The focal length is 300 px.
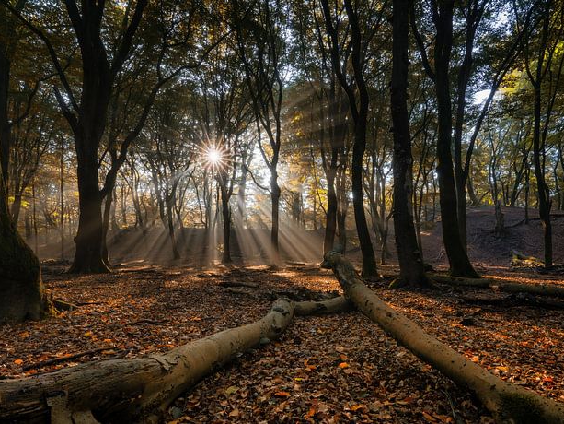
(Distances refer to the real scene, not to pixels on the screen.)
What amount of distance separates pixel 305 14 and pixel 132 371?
1608cm

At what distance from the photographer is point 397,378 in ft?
10.3

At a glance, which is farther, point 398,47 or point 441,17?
point 441,17

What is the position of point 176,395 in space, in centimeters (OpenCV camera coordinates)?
(-91, 159, 259)

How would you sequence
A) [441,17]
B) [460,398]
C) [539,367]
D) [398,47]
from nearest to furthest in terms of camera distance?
[460,398] → [539,367] → [398,47] → [441,17]

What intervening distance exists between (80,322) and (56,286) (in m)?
5.06

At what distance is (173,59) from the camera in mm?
15317

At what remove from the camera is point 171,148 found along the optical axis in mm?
25629

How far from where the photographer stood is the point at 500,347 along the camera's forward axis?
3826 millimetres

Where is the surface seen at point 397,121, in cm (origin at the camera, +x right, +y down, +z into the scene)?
(309, -243, 801)

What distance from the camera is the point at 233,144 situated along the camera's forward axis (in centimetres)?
2242

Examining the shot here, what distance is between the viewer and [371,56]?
15249 millimetres

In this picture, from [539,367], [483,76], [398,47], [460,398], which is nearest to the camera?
[460,398]

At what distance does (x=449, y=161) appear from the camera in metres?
9.36

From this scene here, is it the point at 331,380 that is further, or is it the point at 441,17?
the point at 441,17

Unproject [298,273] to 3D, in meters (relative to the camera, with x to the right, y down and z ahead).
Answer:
(0.78, 2.84, 13.90)

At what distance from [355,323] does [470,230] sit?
1147 inches

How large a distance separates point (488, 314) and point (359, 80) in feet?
24.6

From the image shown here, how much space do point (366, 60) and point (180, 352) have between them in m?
15.8

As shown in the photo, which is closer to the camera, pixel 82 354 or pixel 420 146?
pixel 82 354

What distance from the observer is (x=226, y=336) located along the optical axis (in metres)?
3.51

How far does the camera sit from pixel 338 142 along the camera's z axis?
1633cm

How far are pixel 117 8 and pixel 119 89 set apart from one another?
353cm
